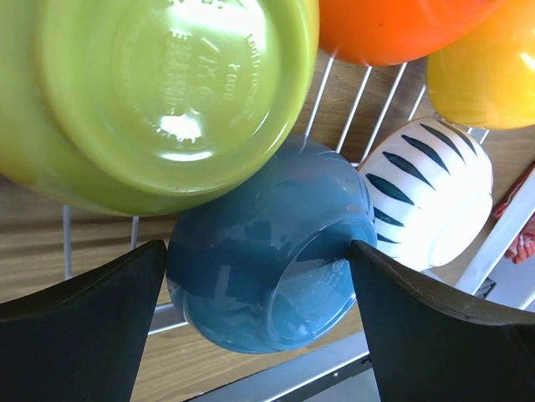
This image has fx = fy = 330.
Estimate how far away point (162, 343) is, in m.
0.265
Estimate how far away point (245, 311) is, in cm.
12.8
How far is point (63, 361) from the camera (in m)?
0.078
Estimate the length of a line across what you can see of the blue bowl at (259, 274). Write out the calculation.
Real span ≈ 9.8 cm
Opposite edges: (188, 319), (367, 193)
Span in pixels = √((367 − 188)² + (319 − 193)²) = 219 px
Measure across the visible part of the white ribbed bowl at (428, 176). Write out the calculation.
Real span ≈ 9.1 cm
Opposite edges: (414, 121), (447, 261)
Span in pixels = √((447 − 414)² + (261 − 121)²) = 144 px
